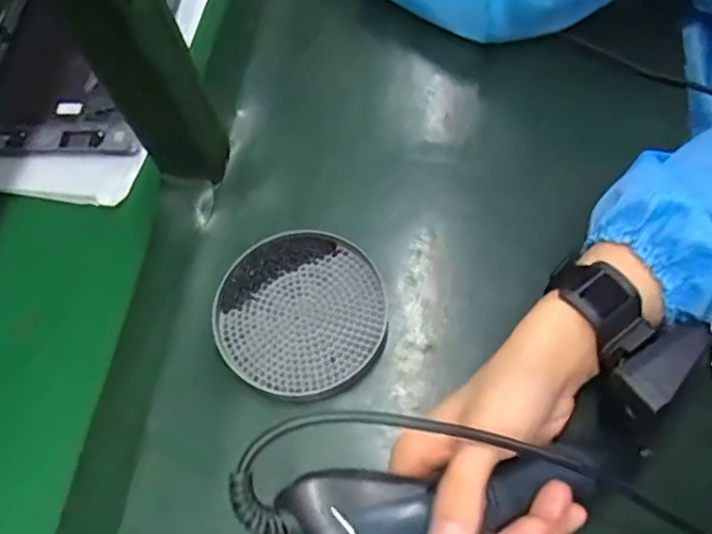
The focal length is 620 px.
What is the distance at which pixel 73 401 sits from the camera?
48.2cm

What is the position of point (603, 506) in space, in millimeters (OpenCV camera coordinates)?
(143, 138, 356)

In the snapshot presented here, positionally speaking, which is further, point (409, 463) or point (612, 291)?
point (612, 291)

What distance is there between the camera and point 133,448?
0.388 meters

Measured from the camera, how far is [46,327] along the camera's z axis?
18.97 inches

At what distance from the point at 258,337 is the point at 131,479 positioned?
0.116 metres

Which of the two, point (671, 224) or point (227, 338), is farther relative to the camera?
point (227, 338)

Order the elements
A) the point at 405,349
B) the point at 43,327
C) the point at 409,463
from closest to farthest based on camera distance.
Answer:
the point at 409,463 → the point at 405,349 → the point at 43,327

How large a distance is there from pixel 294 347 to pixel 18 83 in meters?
0.367

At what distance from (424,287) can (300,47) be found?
239 mm

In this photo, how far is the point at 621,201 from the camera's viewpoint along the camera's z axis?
0.379 meters

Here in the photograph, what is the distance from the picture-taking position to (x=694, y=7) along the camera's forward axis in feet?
1.785

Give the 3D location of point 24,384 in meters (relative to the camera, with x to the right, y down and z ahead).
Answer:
(-0.252, 0.090, 0.470)

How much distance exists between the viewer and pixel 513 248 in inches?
17.61

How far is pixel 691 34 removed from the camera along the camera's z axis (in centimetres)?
55.7

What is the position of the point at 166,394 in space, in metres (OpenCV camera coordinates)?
(-0.122, 0.082, 0.397)

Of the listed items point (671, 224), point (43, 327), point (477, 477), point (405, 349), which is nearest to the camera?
point (477, 477)

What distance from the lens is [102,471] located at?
1.258 feet

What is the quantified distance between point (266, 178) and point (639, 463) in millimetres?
323

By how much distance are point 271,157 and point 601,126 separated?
265mm

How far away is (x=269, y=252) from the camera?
0.431 meters

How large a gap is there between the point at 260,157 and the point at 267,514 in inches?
11.56
